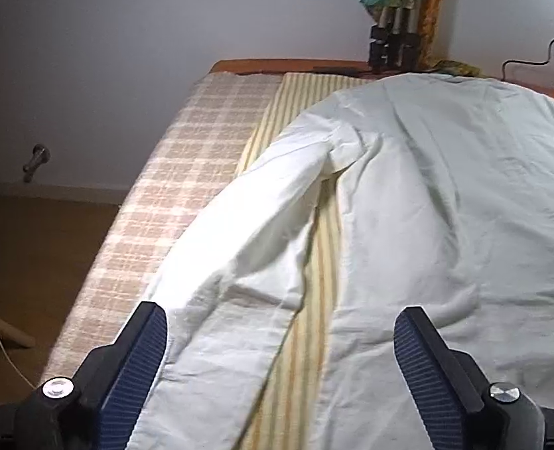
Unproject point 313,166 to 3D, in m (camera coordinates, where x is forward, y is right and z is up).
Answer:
(0.354, 0.032, 0.051)

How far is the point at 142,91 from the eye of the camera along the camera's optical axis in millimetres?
713

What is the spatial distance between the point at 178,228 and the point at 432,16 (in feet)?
1.567

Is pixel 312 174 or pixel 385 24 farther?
pixel 385 24

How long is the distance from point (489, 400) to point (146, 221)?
33.4 centimetres

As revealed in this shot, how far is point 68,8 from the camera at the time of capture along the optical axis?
1.959 feet

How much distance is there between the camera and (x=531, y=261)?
0.294m

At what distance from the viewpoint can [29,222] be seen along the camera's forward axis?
2.877 feet

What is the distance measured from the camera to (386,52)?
0.570 metres

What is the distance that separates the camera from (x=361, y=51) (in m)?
0.619

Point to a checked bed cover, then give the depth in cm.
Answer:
(171,192), 38.6 cm

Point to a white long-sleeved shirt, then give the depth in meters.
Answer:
(503, 238), 0.314 meters

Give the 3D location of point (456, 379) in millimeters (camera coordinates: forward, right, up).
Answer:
(76, 38, -33)

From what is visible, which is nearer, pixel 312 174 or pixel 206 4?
pixel 312 174

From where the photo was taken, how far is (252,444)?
21.4cm

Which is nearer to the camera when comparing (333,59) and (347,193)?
(347,193)

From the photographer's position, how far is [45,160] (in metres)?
0.844

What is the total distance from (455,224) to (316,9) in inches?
16.96

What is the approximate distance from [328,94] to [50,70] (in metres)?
0.571
